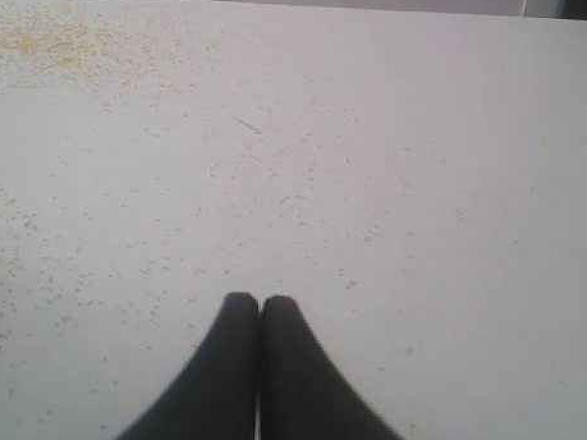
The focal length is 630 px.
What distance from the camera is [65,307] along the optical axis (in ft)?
1.10

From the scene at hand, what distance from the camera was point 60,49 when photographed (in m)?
0.58

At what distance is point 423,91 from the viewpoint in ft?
1.71

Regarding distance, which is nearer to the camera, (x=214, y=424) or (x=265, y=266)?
(x=214, y=424)

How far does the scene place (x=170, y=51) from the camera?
0.58 metres

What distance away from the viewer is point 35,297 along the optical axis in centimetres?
33.9

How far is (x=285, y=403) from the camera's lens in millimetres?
83

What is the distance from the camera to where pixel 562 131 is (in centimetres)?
47.9

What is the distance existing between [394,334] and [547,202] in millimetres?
156

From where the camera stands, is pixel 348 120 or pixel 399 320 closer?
pixel 399 320

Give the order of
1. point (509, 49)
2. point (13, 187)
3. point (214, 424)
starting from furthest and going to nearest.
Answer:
1. point (509, 49)
2. point (13, 187)
3. point (214, 424)

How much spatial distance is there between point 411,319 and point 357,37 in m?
0.35

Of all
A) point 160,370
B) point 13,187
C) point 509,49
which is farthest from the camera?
point 509,49

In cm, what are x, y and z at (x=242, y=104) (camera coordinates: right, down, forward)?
(-4.1, -9.4, 50.3)

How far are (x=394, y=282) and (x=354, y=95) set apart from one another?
21.2 cm

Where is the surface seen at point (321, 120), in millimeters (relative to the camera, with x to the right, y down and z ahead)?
(22, -77, 484)

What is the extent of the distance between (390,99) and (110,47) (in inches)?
10.62

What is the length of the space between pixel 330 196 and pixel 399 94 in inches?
6.03

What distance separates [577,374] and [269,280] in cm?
15.6

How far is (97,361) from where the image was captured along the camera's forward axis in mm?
309

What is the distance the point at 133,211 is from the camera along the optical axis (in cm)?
39.6

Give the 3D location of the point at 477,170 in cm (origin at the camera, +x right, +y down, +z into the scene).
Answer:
(12.5, -3.4, 43.8)

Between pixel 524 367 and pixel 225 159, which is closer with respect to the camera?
pixel 524 367
